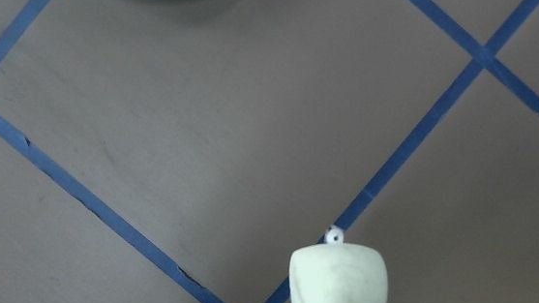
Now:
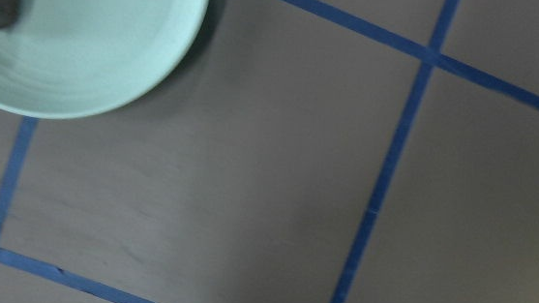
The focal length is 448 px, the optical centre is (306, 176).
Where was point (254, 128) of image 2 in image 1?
[277, 66]
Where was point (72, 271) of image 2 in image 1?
[39, 146]
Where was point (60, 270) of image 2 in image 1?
[28, 141]
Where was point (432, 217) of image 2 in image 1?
[427, 223]
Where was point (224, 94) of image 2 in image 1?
[259, 21]
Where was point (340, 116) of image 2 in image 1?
[368, 85]
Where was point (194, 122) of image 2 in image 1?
[218, 38]
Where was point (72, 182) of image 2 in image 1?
[73, 56]
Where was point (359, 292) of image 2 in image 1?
hidden
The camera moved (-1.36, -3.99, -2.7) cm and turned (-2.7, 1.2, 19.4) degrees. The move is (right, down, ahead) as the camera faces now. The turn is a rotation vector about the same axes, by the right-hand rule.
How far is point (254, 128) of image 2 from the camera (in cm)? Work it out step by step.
In image 1: (277, 66)
Lens distortion: small
Without the rotation = (277, 66) rotated by (2.7, -1.2, -19.4) degrees = (228, 61)
Parallax in y = 61 - 128 = -67 px
Pixels from centre = 61 - 176 = -115 px
Depth = (focal length * move down - pixels from centre * move ahead) / parallax = (448 * (-3.99) - (-115) * (-2.7)) / (-67) = (-1787.52 - 310.5) / (-67) = -2098.02 / (-67) = 31.3 cm
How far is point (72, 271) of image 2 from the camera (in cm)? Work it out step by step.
In image 1: (39, 146)
Lens distortion: small
Without the rotation = (39, 146) rotated by (2.7, -1.2, -19.4) degrees = (28, 218)
Parallax in y = 218 - 271 = -53 px
Pixels from centre = 218 - 176 = 42 px
Depth = (focal length * move down - pixels from centre * move ahead) / parallax = (448 * (-3.99) - 42 * (-2.7)) / (-53) = (-1787.52 - (-113.4)) / (-53) = -1674.12 / (-53) = 31.6 cm
